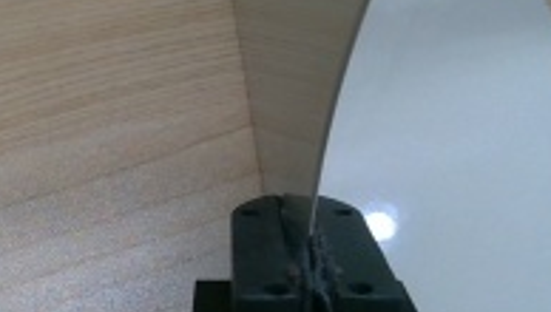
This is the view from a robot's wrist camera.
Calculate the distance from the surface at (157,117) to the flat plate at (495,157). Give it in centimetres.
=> 8 cm.
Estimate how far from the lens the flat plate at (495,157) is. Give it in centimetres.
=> 14 cm.
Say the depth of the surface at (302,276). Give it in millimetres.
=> 83 mm.
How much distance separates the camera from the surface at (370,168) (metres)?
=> 0.13 m.
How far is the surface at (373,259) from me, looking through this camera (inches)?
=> 3 in.
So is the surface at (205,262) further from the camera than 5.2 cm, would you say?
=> Yes.
